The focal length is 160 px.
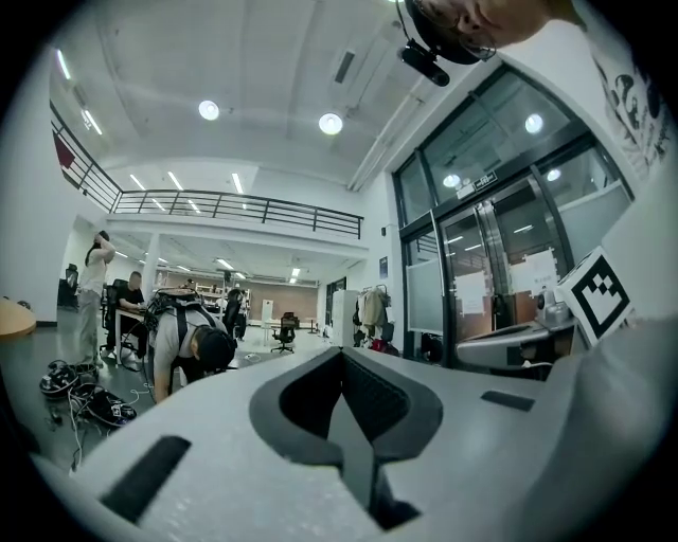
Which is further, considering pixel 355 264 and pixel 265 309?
pixel 265 309

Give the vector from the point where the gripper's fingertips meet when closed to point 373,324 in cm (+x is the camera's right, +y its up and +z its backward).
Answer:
(62.4, -94.2, -267.6)

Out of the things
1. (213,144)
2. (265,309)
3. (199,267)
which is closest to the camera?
(213,144)

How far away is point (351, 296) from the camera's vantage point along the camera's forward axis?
14.415 ft

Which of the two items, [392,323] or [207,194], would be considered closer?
[392,323]

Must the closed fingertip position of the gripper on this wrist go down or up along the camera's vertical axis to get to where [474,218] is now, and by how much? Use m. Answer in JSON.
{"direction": "up", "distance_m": 0.800}

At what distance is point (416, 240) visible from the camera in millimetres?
3077

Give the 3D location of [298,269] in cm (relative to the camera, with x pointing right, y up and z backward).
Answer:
(-142.0, 1.9, -550.3)

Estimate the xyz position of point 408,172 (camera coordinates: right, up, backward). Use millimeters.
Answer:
(1751, 2469, -3463)

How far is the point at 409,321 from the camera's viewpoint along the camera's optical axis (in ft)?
9.722

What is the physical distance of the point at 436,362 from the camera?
222.0 cm

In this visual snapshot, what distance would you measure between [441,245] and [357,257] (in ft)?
7.207

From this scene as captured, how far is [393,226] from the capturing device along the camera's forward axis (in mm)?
3422

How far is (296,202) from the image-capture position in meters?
4.114

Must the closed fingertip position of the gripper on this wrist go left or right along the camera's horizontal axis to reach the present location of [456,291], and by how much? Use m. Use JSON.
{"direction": "right", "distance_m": 1.760}

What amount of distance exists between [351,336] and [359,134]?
537.0cm

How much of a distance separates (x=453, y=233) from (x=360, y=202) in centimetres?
337.2

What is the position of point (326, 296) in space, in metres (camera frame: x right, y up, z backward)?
(-0.562, -1.282, -7.478)

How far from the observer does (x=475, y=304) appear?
1.762 m

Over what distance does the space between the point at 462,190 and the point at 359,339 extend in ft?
11.338

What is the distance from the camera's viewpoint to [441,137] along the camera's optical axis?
7.976ft

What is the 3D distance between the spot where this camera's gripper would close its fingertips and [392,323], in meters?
2.858

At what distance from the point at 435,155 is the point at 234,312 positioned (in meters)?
4.630

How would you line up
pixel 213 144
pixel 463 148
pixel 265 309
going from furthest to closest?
pixel 265 309 → pixel 213 144 → pixel 463 148

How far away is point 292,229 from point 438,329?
3652mm

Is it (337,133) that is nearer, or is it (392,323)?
(392,323)

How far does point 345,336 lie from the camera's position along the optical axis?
4067mm
